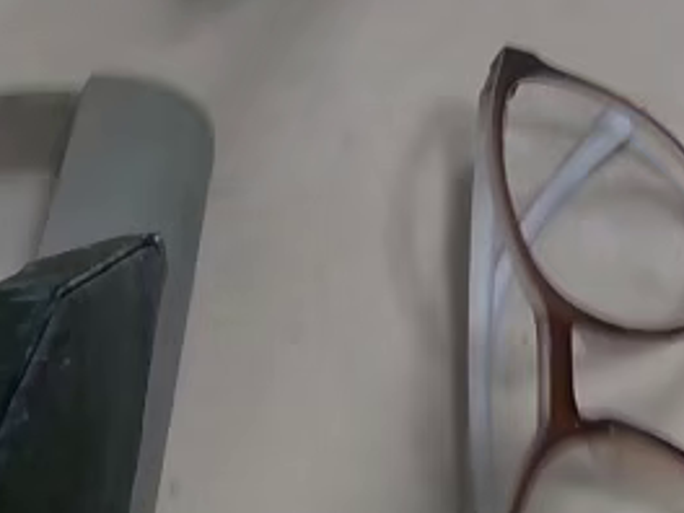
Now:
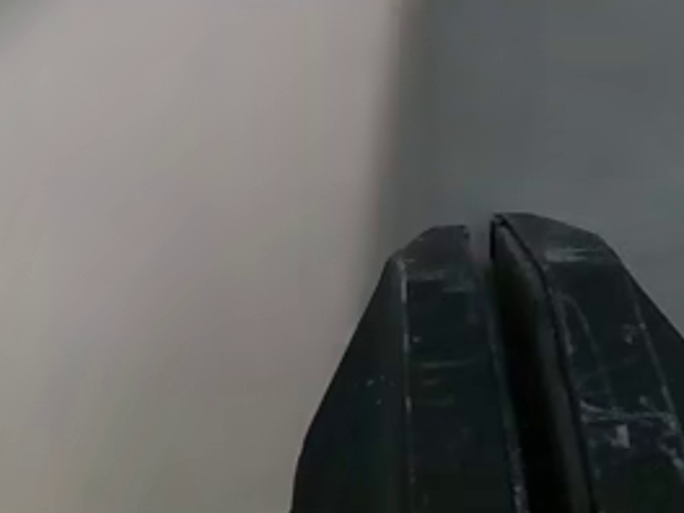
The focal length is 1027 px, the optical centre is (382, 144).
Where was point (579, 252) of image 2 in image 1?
on the gripper
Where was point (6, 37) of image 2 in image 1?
out of view
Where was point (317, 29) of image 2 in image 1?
out of view
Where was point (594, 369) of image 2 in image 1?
on the gripper
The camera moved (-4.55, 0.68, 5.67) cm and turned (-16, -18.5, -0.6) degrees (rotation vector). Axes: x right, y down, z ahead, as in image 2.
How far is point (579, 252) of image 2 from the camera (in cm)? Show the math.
In image 1: it moves with the camera, so can't triangulate
Depth by eye ≈ 8.4 cm
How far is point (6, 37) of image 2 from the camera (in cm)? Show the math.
In image 1: out of view, so can't triangulate
Depth by eye ≈ 19.0 cm
